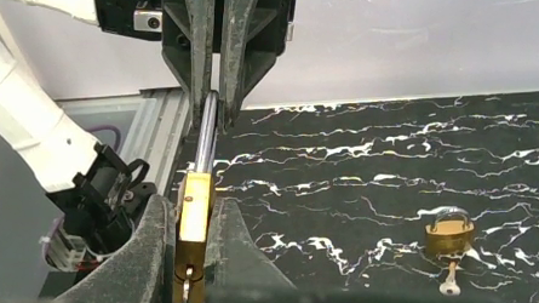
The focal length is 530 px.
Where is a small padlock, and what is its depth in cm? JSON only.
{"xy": [451, 229], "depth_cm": 54.6}
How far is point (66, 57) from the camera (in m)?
0.873
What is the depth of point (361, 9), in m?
0.724
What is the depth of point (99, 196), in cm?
56.8
